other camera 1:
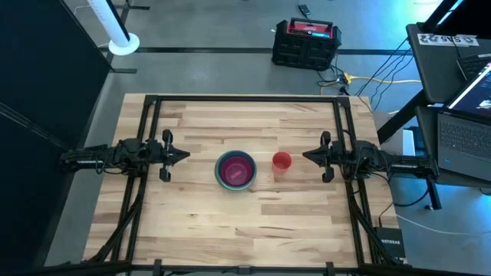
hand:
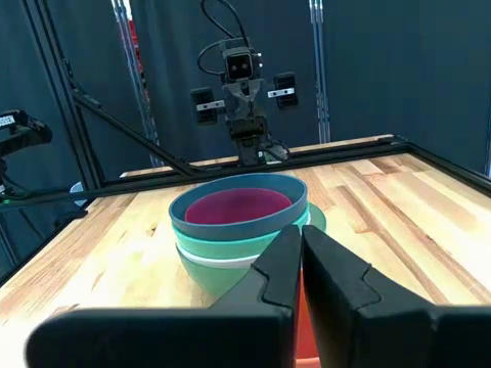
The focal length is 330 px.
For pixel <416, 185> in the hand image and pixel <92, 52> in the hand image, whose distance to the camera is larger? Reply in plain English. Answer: Pixel <92, 52> in the hand image is farther.
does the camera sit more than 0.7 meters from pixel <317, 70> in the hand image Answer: yes
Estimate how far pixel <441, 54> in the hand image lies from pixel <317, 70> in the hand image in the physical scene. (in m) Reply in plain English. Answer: Estimated: 0.60 meters.
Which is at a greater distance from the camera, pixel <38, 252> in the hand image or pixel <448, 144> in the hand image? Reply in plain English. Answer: pixel <448, 144> in the hand image
